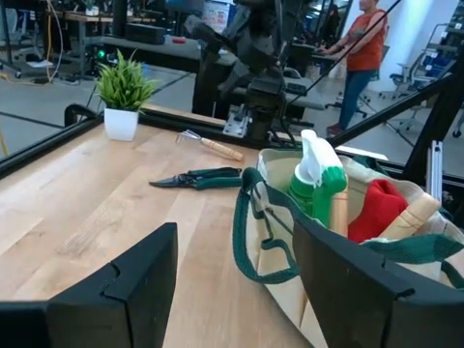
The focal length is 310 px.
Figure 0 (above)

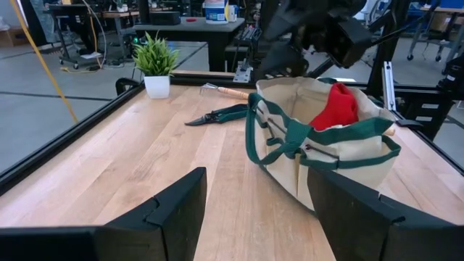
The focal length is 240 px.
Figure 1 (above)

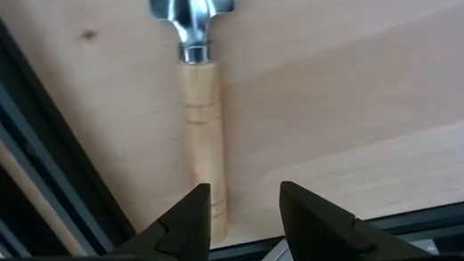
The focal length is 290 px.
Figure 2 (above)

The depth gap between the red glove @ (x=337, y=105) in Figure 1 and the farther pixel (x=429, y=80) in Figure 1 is 305.0 centimetres.
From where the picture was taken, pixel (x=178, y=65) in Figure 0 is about 104.7 centimetres away.
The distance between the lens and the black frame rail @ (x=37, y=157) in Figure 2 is 14.2 centimetres.
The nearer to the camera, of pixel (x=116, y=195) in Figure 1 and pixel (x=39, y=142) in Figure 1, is pixel (x=116, y=195) in Figure 1.
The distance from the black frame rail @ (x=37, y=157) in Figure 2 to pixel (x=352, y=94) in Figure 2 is 15.5 centimetres.
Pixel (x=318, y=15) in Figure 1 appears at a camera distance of 28.7 centimetres.
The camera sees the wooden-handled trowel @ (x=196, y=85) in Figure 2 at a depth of 12.3 centimetres.
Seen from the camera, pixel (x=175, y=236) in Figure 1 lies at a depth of 6.7 centimetres.
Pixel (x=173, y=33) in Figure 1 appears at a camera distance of 106.1 centimetres.
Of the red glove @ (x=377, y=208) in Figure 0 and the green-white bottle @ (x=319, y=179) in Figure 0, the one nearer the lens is the green-white bottle.
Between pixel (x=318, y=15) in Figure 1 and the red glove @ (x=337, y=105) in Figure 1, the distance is 11.6 centimetres.
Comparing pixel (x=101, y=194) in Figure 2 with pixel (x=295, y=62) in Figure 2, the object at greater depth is pixel (x=101, y=194) in Figure 2.
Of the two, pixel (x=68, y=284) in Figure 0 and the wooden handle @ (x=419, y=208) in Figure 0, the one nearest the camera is the wooden handle @ (x=419, y=208) in Figure 0.
